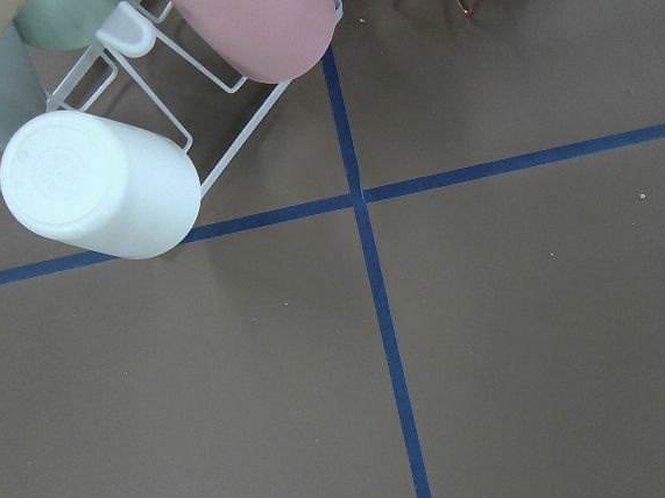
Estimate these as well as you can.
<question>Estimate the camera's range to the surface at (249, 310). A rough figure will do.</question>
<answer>394mm</answer>
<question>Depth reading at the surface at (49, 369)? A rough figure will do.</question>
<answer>402mm</answer>
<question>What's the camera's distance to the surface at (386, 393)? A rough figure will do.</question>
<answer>386mm</answer>
